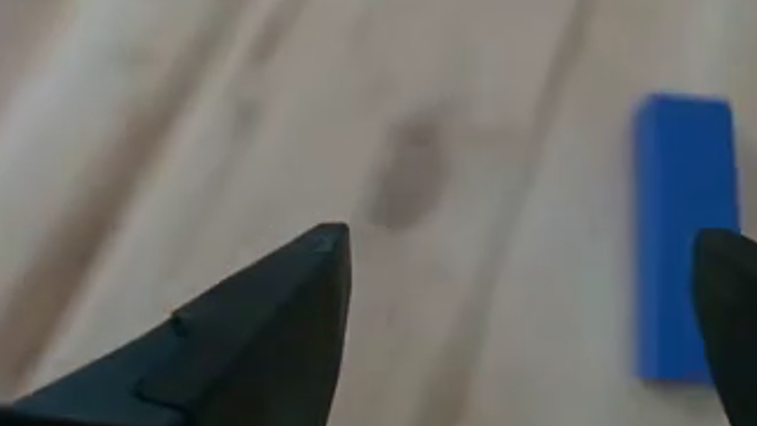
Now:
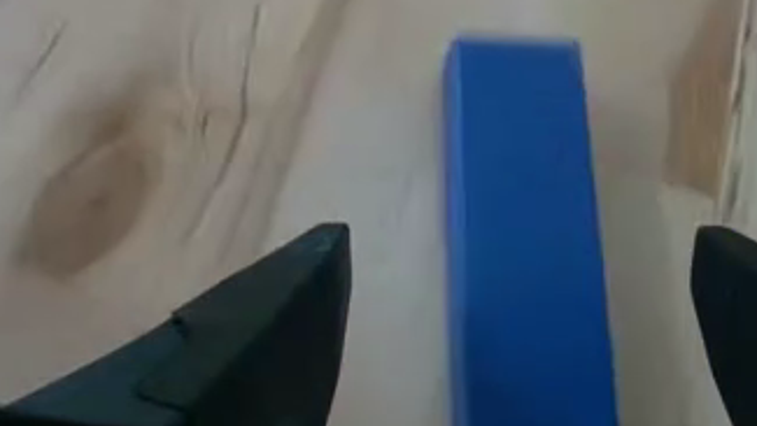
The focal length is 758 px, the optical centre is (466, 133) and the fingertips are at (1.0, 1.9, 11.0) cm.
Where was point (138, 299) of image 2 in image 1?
[442, 251]
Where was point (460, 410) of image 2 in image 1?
[645, 338]
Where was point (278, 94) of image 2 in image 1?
[525, 125]
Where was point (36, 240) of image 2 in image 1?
[381, 207]
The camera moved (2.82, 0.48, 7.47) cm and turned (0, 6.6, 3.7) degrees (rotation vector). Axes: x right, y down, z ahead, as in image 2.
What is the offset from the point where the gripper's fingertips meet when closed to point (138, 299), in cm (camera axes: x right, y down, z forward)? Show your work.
Match in image 1: (442, 251)
Lens distortion: small
Without the rotation = (442, 251) rotated by (0, -6.6, -3.7) degrees = (362, 256)
Parallax in x = 362 - 138 = 224 px
Pixels from centre = 362 - 466 = -104 px
Depth = (focal length * move right - pixels from centre * move ahead) / parallax = (758 * 2.82 - (-104) * 7.47) / 224 = (2137.56 - (-776.88)) / 224 = 2914.44 / 224 = 13.0 cm
Right of the camera = (x - centre x) * depth / focal length = (138 - 466) * 13.0 / 758 = -5.6 cm
Down from the camera = (y - centre y) * depth / focal length = (299 - 133) * 13.0 / 758 = 2.8 cm
From the fingertips = (right, down, depth) - fingertips = (-5.6, 2.8, 13.0) - (1.0, 1.9, 11.0) = (-6.6, 0.9, 2.0) cm
If I closed now, would that point be between the fingertips? no
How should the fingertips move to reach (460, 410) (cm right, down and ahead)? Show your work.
Match in image 1: (645, 338)
Lens distortion: small
Without the rotation = (645, 338) rotated by (0, -6.6, -3.7) degrees = (567, 325)
Parallax in x = 567 - 460 = 107 px
Pixels from centre = 567 - 466 = 101 px
Depth = (focal length * move right - pixels from centre * move ahead) / parallax = (758 * 2.82 - 101 * 7.47) / 107 = (2137.56 - 754.47) / 107 = 1383.09 / 107 = 12.9 cm
Right of the camera = (x - centre x) * depth / focal length = (460 - 466) * 12.9 / 758 = -0.1 cm
Down from the camera = (y - centre y) * depth / focal length = (410 - 133) * 12.9 / 758 = 4.7 cm
From the fingertips = (right, down, depth) - fingertips = (-0.1, 4.7, 12.9) - (1.0, 1.9, 11.0) = (-1.1, 2.8, 1.9) cm
If I closed now, would that point be between the fingertips? no
